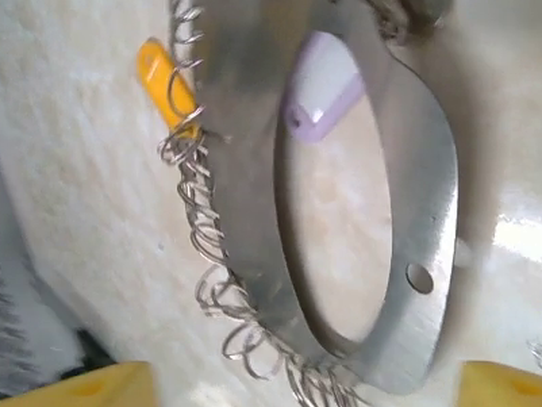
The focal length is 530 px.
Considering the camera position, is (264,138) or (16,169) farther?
(16,169)

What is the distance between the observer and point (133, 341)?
44.4cm

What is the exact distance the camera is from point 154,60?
0.762 feet

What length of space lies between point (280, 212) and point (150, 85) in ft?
0.297

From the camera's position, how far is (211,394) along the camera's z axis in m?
0.333

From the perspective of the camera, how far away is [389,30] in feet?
0.395

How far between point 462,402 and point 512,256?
47mm

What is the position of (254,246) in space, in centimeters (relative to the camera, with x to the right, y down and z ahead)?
(-0.6, 1.7, 21.2)

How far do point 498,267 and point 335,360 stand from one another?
0.090 meters

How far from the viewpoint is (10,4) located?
39.1 centimetres

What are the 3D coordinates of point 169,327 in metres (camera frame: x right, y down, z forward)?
(-0.065, 0.081, 0.353)

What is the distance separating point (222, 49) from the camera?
18.0 cm

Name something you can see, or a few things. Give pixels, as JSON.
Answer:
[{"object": "keyring", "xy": [243, 168]}]

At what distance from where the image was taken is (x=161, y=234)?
30.5cm

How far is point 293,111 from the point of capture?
17.0 centimetres

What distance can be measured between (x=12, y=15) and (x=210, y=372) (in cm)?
29.2

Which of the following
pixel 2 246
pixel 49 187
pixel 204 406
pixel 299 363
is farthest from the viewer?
pixel 2 246

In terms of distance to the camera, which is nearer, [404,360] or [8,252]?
[404,360]
